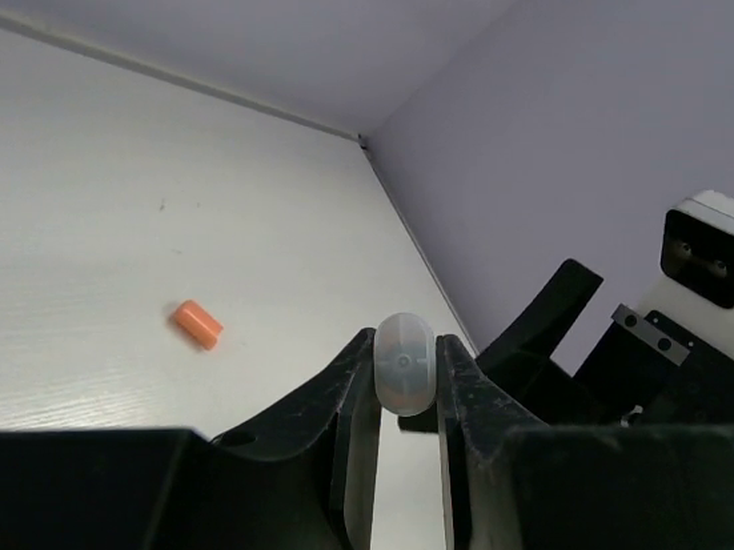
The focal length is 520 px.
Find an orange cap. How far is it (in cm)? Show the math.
Pixel: (191, 316)
Endpoints: (180, 307), (216, 340)
Size in the image = sqrt((216 - 180)^2 + (340 - 307)^2) = 49 px
Real size: about 4.1 cm
Distance = focal length * real size / size in the image = 520 * 4.1 / 49 = 43.5 cm
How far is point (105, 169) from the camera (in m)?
0.47
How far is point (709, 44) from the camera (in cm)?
72.3
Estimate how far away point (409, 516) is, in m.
0.53
